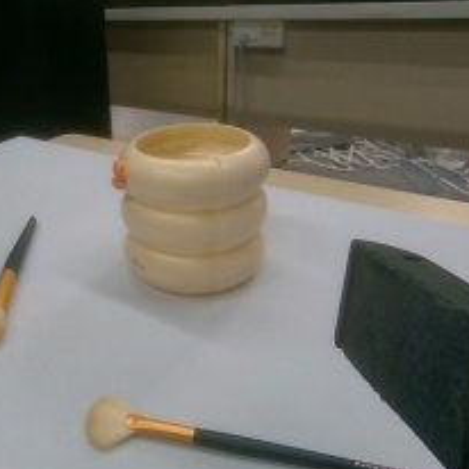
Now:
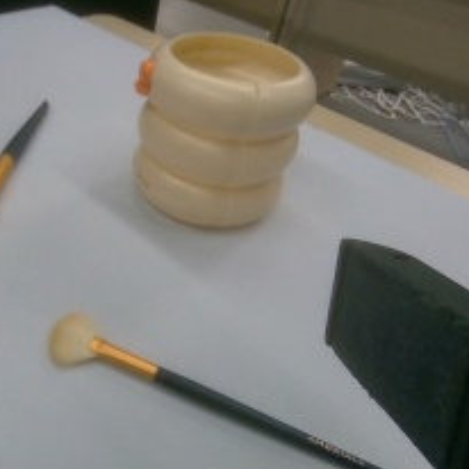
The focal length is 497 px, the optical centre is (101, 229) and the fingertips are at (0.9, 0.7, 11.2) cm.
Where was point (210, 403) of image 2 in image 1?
[255, 453]
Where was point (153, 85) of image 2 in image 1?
[127, 179]
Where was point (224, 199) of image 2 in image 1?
[214, 264]
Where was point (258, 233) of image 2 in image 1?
[253, 289]
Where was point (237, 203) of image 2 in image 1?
[228, 265]
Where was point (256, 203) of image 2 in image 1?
[244, 262]
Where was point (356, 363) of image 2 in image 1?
[367, 364]
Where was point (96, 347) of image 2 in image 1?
[132, 423]
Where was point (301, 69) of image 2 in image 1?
[251, 138]
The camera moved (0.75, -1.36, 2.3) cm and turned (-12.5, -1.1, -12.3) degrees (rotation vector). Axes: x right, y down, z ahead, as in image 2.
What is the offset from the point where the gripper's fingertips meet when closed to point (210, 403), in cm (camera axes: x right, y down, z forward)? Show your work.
Match in image 1: (255, 453)
Lens distortion: small
With the camera's turn undone = (255, 453) rotated by (12.5, 1.1, 12.3) degrees = (217, 360)
Shift in y = 360 - 403 = -43 px
Pixels from centre = 360 - 229 = 131 px
Depth = (focal length * move down - pixels from centre * move ahead) / shift = (497 * (-1.36) - 131 * 2.3) / (-43) = (-675.92 - 301.3) / (-43) = -977.22 / (-43) = 22.7 cm
Right of the camera = (x - centre x) * depth / focal length = (210 - 101) * 22.7 / 497 = 5.0 cm
Down from the camera = (y - centre y) * depth / focal length = (403 - 229) * 22.7 / 497 = 7.9 cm
Offset = (right, down, depth) - fingertips = (5.0, 7.9, 22.7) - (0.9, 0.7, 11.2) = (4.1, 7.2, 11.5) cm
Is that point where the fingertips would close? no
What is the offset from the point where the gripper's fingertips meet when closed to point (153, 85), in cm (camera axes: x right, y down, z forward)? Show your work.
Match in image 1: (127, 179)
Lens distortion: small, but the parallax is too slight for a reliable depth
Estimated depth: about 28.9 cm
Right of the camera = (x - centre x) * depth / focal length = (153 - 101) * 28.9 / 497 = 3.0 cm
Down from the camera = (y - centre y) * depth / focal length = (85 - 229) * 28.9 / 497 = -8.4 cm
Offset = (right, down, depth) - fingertips = (3.0, -8.4, 28.9) - (0.9, 0.7, 11.2) = (2.1, -9.1, 17.7) cm
Is that point where the fingertips would close? no
